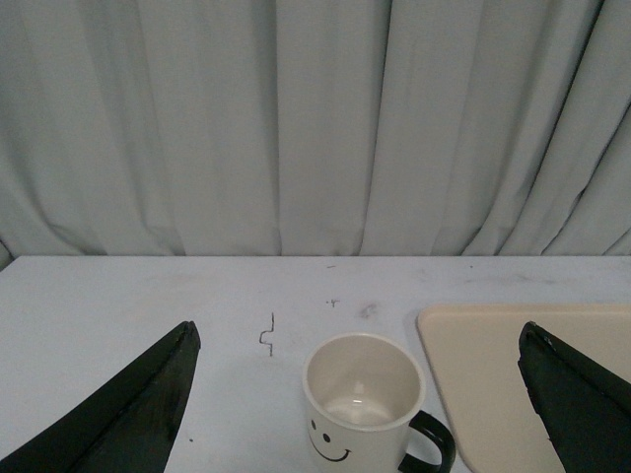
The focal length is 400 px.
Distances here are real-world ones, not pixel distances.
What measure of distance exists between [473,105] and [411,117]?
0.257 ft

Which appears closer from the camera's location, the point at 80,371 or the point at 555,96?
the point at 80,371

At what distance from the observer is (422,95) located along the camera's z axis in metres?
0.444

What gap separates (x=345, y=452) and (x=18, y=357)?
37.3cm

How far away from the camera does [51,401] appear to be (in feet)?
1.227

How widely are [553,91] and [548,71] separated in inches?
0.99

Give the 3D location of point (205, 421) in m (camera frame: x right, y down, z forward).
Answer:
(-0.101, 0.164, 0.359)

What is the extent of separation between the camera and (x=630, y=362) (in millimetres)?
427

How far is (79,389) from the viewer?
386 millimetres

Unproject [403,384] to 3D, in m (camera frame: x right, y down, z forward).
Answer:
(0.074, 0.119, 0.328)

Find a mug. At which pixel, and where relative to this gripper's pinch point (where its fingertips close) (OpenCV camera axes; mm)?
[355, 414], offset (29, 141, 267)

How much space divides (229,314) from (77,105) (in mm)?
295

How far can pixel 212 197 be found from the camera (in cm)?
51.7

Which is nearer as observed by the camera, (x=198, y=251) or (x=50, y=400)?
(x=50, y=400)

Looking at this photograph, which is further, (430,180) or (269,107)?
(430,180)

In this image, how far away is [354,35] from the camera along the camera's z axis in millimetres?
409

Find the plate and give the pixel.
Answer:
(493, 384)

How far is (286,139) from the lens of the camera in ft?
1.534

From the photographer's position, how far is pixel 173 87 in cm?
43.1
